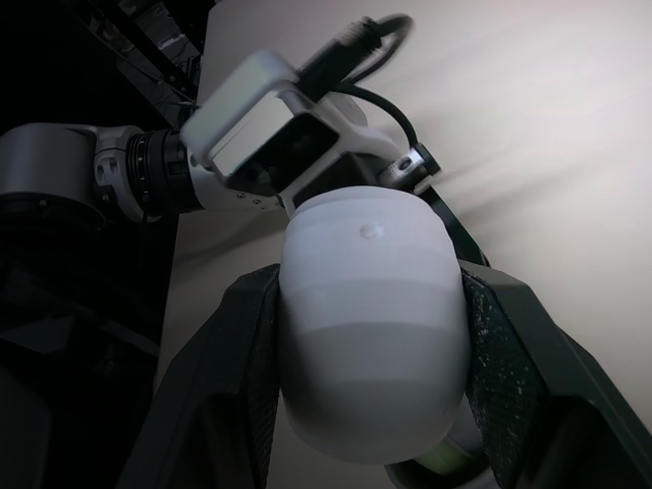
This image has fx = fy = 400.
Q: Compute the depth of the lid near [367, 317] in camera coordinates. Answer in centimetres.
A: 7.5
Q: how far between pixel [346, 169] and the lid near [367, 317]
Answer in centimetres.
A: 9.4
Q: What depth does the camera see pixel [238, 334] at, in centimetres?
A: 6.6
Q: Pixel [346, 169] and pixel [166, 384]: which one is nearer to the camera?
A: pixel [166, 384]
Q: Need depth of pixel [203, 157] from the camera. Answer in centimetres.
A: 13.9
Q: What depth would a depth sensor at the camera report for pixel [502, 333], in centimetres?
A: 6.7
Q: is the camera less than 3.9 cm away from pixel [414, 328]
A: No
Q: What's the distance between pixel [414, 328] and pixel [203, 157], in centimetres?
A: 10.0
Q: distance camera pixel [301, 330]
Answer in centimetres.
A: 7.8
